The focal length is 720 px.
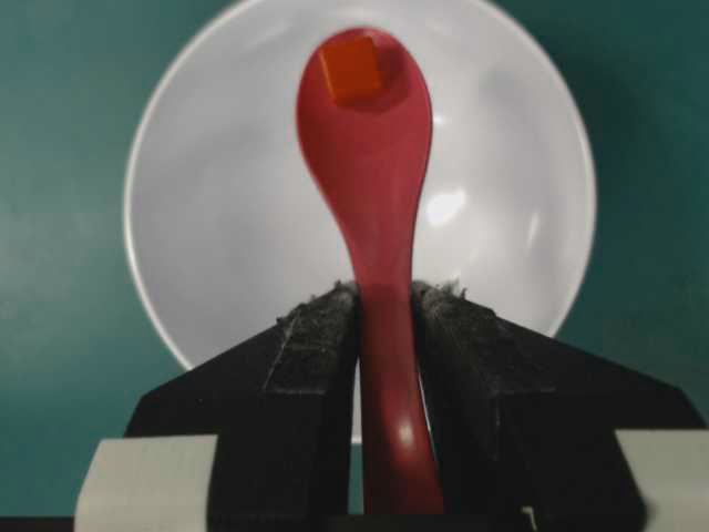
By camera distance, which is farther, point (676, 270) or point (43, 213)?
point (43, 213)

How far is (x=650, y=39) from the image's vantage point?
0.273 metres

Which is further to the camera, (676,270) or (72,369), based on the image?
(72,369)

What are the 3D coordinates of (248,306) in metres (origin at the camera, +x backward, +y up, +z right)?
(-0.264, -0.011, -0.037)

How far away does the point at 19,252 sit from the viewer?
0.317 metres

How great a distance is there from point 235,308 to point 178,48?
12.1 centimetres

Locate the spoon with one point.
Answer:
[372, 178]

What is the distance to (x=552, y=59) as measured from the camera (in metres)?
0.279

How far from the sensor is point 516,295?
235 millimetres

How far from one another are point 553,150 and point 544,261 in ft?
0.115

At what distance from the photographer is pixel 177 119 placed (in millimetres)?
244

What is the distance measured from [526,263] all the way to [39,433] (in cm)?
22.1

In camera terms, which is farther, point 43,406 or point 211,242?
point 43,406

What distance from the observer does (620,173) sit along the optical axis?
0.275 m

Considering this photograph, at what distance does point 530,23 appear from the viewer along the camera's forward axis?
0.918 ft

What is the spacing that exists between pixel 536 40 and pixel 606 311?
0.109 m

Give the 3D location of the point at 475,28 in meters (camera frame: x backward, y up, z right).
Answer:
(-0.228, 0.079, 0.040)

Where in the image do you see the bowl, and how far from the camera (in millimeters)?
(211,222), 263 millimeters

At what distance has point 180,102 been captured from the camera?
24.1cm
